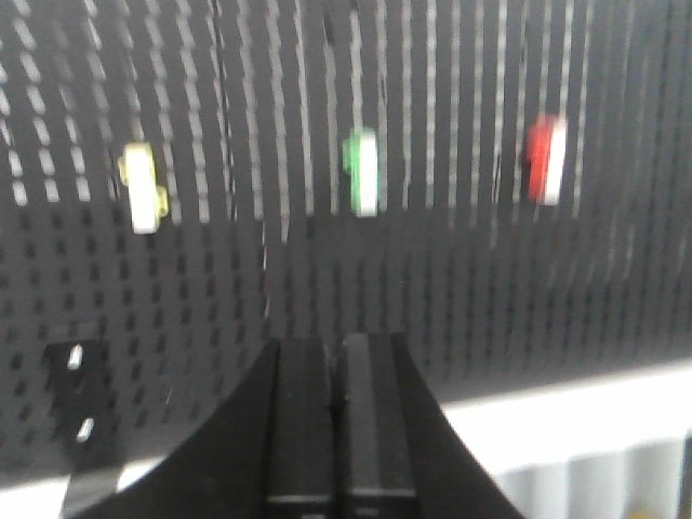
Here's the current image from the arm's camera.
the yellow switch at (143, 186) vs pixel (268, 403) farther:
yellow switch at (143, 186)
pixel (530, 371) to the red switch at (546, 160) straight line (meters):
0.155
the green switch at (363, 170) z distance from camera (meters):
0.313
distance from camera to the red switch at (546, 160) (meters):
0.344
pixel (458, 83) camera range (meters):
0.332
camera depth of pixel (550, 208) (meters):
0.367
distance camera to pixel (530, 371) (meters):
0.391
